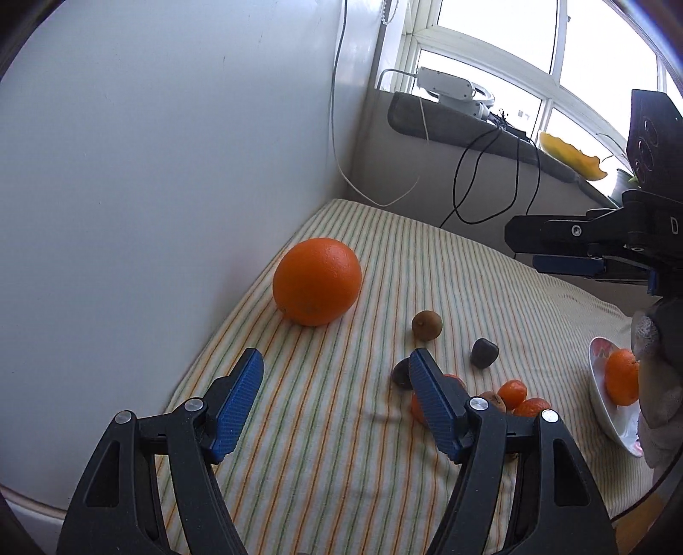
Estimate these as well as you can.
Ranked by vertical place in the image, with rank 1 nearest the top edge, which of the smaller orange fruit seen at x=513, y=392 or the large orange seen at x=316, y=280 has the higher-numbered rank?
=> the smaller orange fruit
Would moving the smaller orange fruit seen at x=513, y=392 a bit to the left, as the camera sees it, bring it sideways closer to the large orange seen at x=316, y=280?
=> yes
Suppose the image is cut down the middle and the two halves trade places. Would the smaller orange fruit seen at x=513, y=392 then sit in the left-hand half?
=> yes
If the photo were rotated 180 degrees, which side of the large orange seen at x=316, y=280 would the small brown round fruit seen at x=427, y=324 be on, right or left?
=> left
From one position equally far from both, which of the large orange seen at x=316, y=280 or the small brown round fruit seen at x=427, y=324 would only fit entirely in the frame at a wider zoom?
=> the large orange
